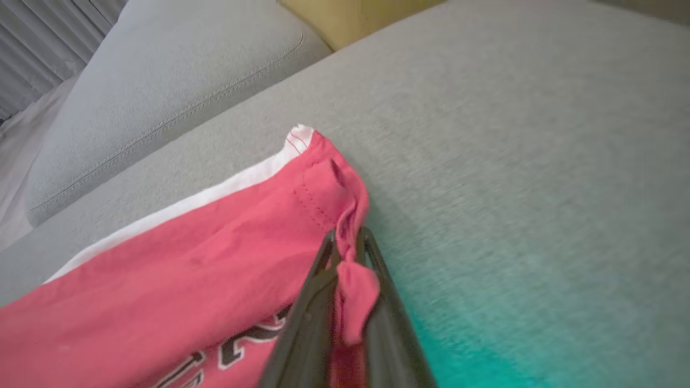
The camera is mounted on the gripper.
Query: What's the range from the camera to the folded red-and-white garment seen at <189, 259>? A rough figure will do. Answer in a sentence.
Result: Its depth is about 13cm.
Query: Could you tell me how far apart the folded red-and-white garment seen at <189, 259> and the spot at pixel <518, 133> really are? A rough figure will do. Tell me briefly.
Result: Roughly 18cm in a straight line.
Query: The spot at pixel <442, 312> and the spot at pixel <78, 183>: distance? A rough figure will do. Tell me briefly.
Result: approx 51cm
